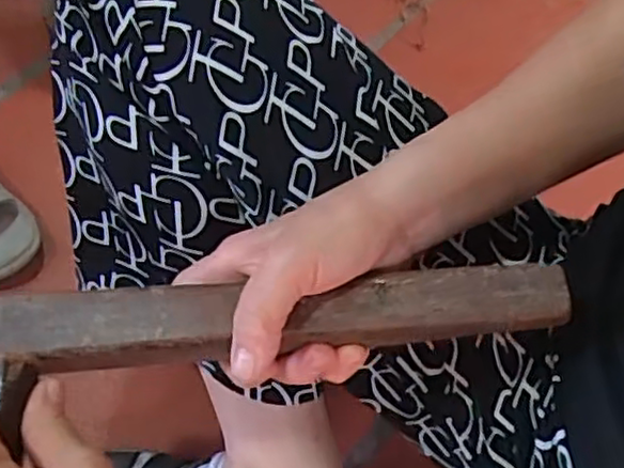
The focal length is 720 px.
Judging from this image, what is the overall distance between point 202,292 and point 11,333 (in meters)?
0.09

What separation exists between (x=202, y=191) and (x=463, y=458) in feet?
0.70

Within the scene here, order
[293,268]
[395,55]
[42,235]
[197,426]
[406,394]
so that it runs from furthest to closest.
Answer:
[395,55] > [42,235] > [197,426] > [406,394] > [293,268]

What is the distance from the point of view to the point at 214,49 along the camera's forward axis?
1.208 feet

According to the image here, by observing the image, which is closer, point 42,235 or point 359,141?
point 359,141

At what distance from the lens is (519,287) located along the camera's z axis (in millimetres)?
323

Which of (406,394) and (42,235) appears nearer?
(406,394)

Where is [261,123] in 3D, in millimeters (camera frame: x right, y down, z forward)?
(-27, -58, 375)

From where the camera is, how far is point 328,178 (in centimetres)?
38.4

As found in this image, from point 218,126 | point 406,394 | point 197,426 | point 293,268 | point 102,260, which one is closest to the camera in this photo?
point 293,268

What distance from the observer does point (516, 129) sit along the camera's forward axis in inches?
14.00

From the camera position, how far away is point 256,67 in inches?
14.68

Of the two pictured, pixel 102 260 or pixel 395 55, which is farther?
pixel 395 55

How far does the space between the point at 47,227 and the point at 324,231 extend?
426 millimetres

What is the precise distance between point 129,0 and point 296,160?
122 mm

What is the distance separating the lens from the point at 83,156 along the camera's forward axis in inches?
17.53

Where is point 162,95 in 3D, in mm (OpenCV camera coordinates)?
(-79, -74, 377)

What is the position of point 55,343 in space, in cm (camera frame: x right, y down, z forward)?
(-11.9, 5.1, 32.6)

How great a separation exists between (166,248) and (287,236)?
0.395 ft

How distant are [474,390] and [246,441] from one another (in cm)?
14.8

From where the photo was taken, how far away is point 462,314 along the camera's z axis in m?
0.32

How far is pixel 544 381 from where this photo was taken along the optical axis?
38.8 cm

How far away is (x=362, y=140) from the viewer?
38.9 cm
